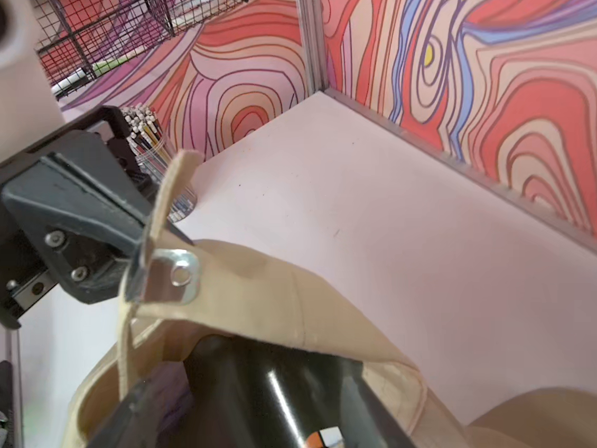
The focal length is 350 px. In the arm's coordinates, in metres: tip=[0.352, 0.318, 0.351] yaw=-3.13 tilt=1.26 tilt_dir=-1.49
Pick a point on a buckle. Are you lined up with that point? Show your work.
Buckle: pixel (169, 278)
Going straight down, the gripper lands: below the image
Offset right in the image ≈ -0.026 m
Offset up in the image ≈ 0.030 m
Image right, in the arm's axes = (cos(yaw), sin(yaw)) = (cos(-3.13), sin(-3.13)) = (-1.000, -0.012)
Image up, in the arm's axes = (-sin(yaw), cos(yaw)) = (0.012, -1.000)
Move = offset right × image right + offset up × image up = -0.026 × (-1.000, -0.012) + 0.030 × (0.012, -1.000) = (0.026, -0.030) m
New position = tip + move = (0.352, 0.318) + (0.026, -0.030) = (0.378, 0.288) m
Distance to move = √(0.026² + (-0.030)²) = 0.040 m
Lined up (within 0.02 m)? 0.040 ≥ 0.02, so no
